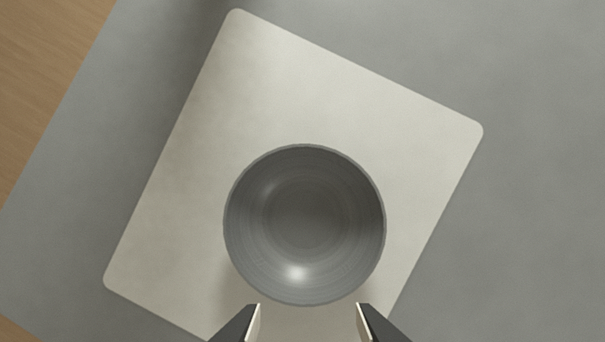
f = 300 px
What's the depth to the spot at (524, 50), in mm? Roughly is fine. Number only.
325

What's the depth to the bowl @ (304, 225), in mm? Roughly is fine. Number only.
333

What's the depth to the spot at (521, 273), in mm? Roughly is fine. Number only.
324

